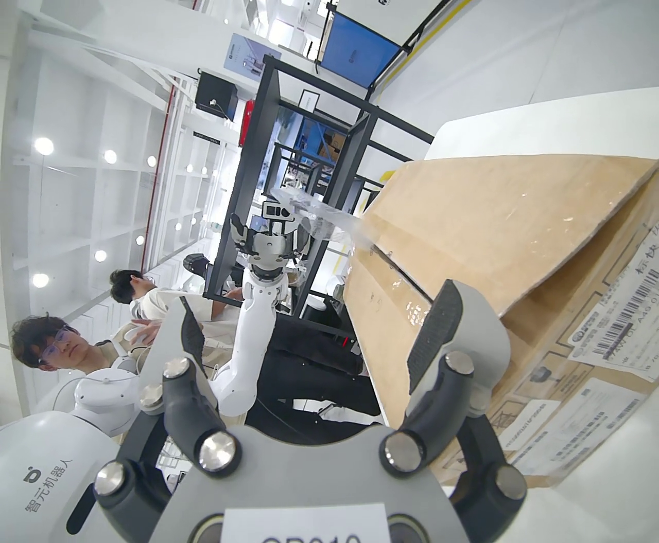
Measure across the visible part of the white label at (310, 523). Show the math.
Actual size ≈ 3.8 cm
Edges: (223, 523), (387, 523)
Size in the image = 387 − 223 = 164 px
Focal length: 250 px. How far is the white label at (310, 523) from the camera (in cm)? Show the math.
Depth = focal length × actual size / size in the image = 250 × 3.8 / 164 = 5.8 cm
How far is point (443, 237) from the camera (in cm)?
21.9
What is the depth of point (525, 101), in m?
1.048
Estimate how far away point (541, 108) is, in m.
0.344
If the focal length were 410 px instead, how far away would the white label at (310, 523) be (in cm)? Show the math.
Depth = focal length × actual size / size in the image = 410 × 3.8 / 164 = 9.5 cm
